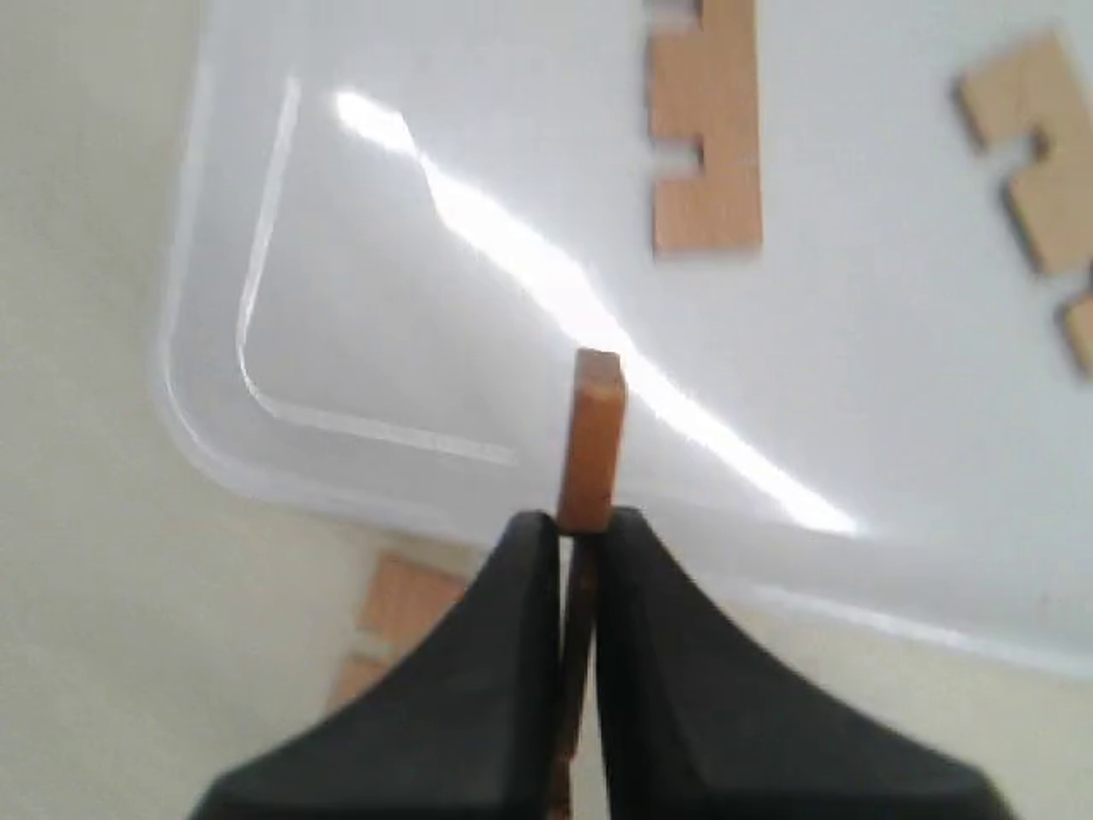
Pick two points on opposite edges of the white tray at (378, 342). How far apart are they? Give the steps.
Real span ≈ 22.2 cm
Opposite edges: (157, 339), (1059, 339)
Span in pixels = 1059 - 157 = 902 px
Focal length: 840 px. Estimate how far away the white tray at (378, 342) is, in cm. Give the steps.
Depth = focal length · real span / span in pixels = 840 · 22.2 / 902 = 20.7 cm
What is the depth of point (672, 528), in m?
0.210
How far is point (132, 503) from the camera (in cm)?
20.8
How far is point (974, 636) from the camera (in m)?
0.209
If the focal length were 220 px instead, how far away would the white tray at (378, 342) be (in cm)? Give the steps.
Depth = focal length · real span / span in pixels = 220 · 22.2 / 902 = 5.4 cm
